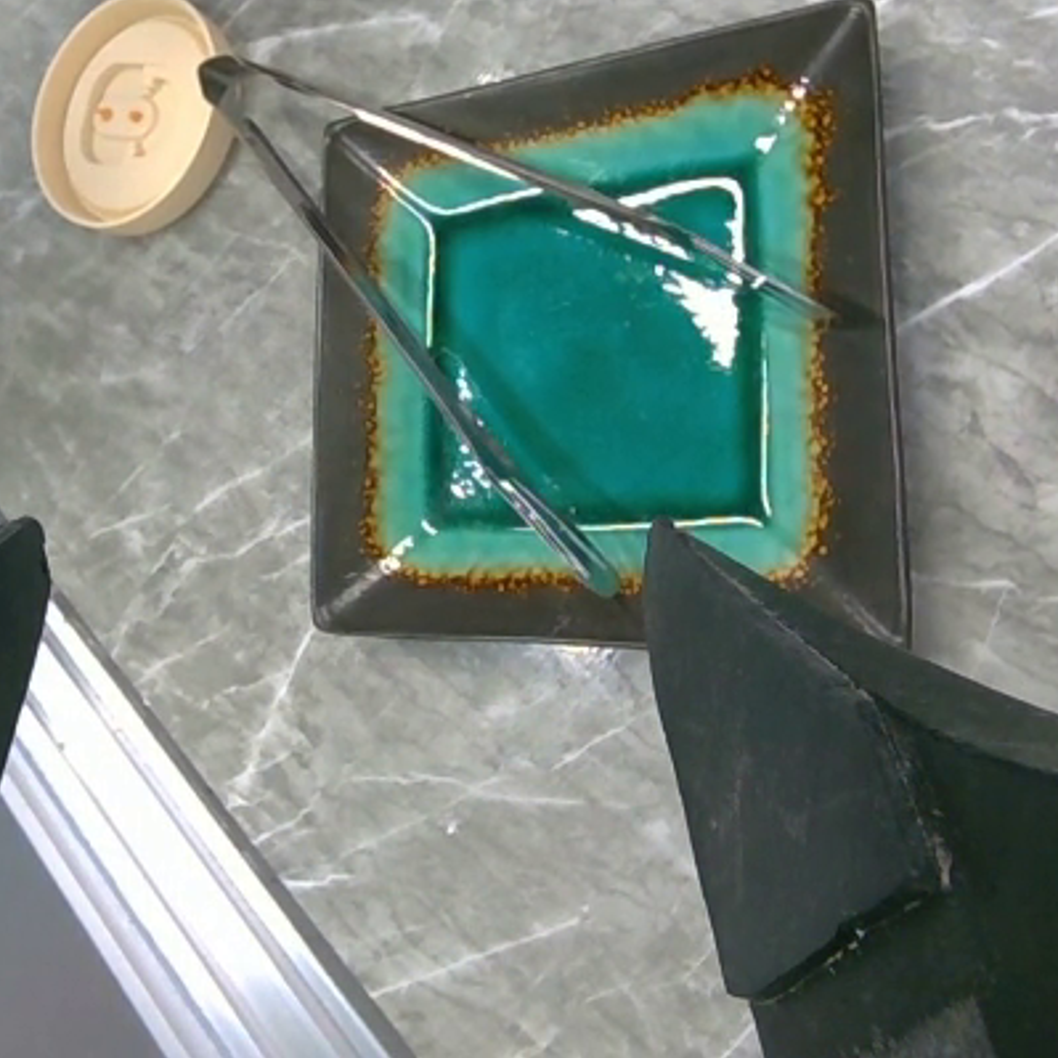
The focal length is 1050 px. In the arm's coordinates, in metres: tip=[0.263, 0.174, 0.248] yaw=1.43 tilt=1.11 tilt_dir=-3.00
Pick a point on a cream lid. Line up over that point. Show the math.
Cream lid: at (131, 107)
Where the gripper would land: (720, 572)
Offset right in the image ≈ -0.265 m
Offset up in the image ≈ 0.227 m
Image right, in the arm's axes = (cos(yaw), sin(yaw)) = (cos(1.43), sin(1.43)) = (0.140, 0.990)
Image up, in the arm's axes = (-sin(yaw), cos(yaw)) = (-0.990, 0.140)
Move = offset right * image right + offset up * image up = -0.265 * (0.140, 0.990) + 0.227 * (-0.990, 0.140) = (-0.262, -0.231) m
New position = tip + move = (0.263, 0.174) + (-0.262, -0.231) = (0.001, -0.057) m
Length of the move = sqrt((-0.262)^2 + (-0.231)^2) = 0.349 m
Lined up to begin with (within 0.02 m)? 0.349 >= 0.02, so no
